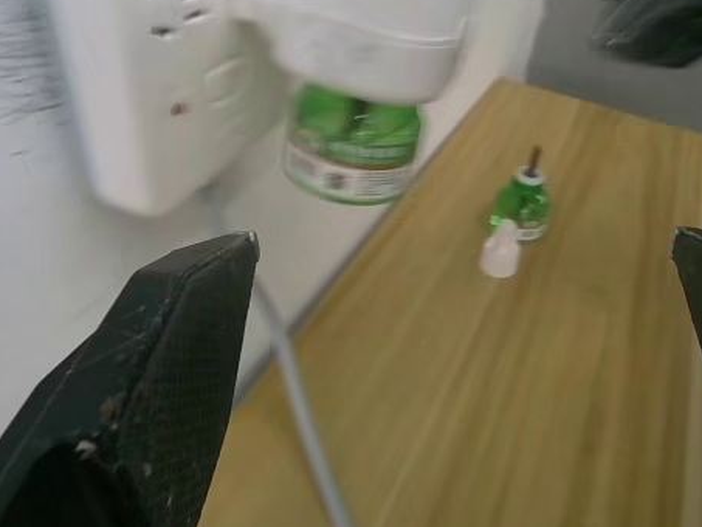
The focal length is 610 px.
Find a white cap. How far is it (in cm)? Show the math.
Location: (499, 251)
Edge pixels: (495, 278), (507, 220)
Size in pixels = √((507 − 495)² + (278 − 220)²) = 59 px
True size ≈ 4.3 cm
Distance from the camera = focal length × true size / size in pixels = 610 × 4.3 / 59 = 44.5 cm
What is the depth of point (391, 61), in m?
0.158
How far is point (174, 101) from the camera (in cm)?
17.1
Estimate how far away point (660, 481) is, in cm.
33.6
